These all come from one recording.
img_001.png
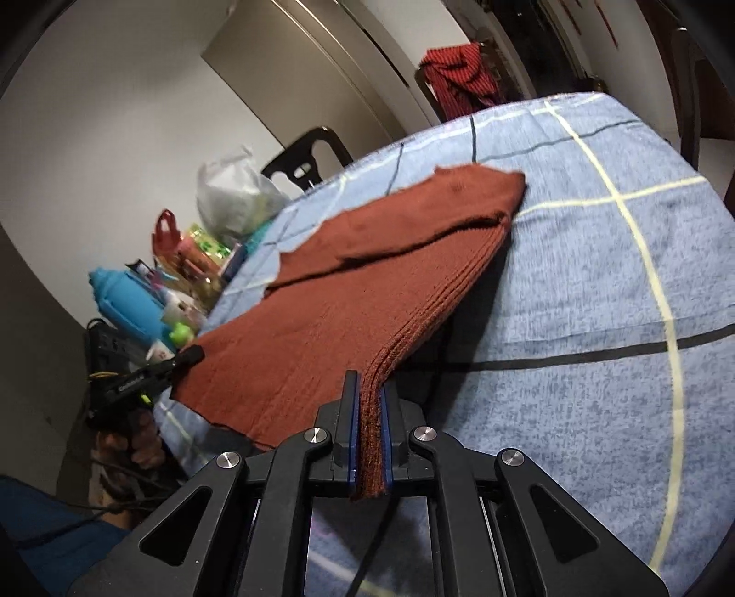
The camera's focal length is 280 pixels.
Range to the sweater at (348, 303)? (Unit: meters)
0.276 m
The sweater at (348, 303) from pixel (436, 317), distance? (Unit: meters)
0.135 m
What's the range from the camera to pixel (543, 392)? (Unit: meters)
0.133 m
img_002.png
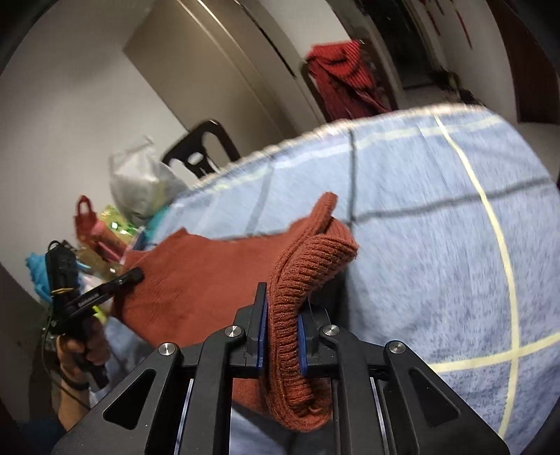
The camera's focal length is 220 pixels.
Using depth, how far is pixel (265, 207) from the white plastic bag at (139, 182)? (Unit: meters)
0.703 m
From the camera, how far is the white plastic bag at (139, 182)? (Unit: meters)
0.744 m
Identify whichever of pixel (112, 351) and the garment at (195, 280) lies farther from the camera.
pixel (112, 351)
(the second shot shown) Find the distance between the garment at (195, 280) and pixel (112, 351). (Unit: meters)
0.355 m
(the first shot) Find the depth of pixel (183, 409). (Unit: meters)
0.392 m
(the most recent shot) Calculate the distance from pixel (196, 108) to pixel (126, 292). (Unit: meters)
1.140 m
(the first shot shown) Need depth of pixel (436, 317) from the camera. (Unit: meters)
0.154 m
